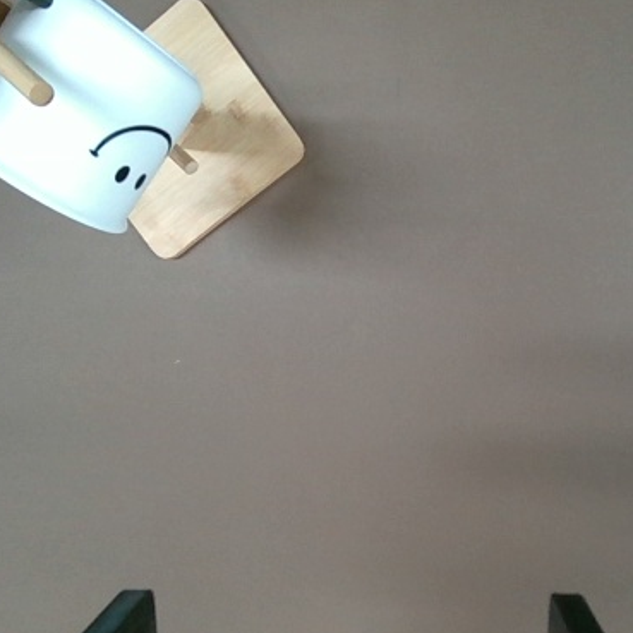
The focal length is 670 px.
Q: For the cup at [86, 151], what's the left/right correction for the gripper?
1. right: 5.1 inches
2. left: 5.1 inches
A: 2
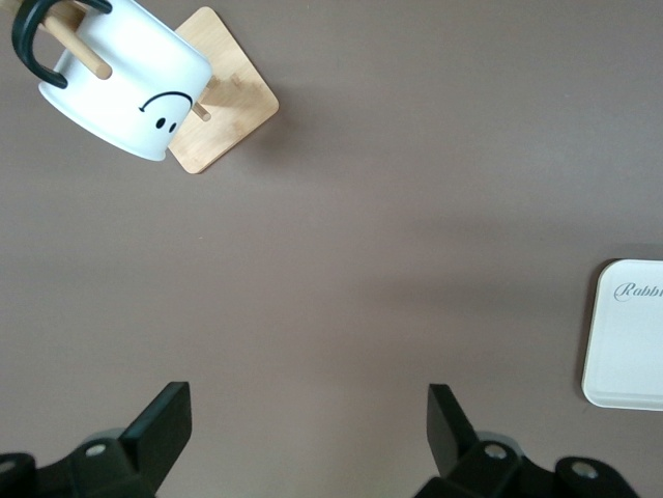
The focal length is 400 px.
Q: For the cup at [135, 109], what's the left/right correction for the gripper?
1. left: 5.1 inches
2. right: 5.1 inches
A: 1
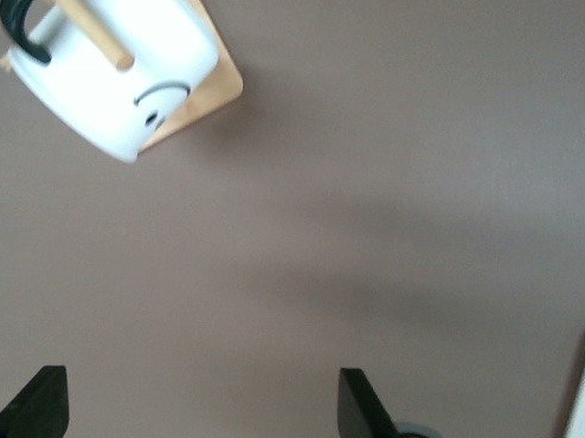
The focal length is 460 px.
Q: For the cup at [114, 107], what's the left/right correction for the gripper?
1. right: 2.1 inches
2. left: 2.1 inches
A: 2
